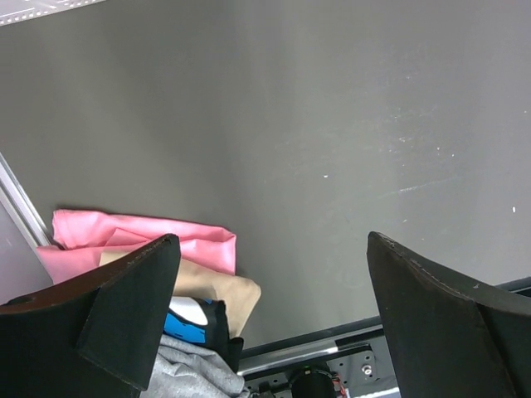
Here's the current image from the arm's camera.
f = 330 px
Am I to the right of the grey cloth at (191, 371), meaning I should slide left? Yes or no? Yes
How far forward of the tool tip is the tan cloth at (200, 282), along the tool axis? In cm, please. Approximately 7.3 cm.
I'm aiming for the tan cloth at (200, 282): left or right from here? It's left for the tan cloth at (200, 282).
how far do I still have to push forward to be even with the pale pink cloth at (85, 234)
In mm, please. Close to 113 mm.
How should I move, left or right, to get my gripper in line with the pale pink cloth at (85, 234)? Left, that's it.
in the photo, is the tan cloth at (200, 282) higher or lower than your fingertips The tan cloth at (200, 282) is lower in the photo.
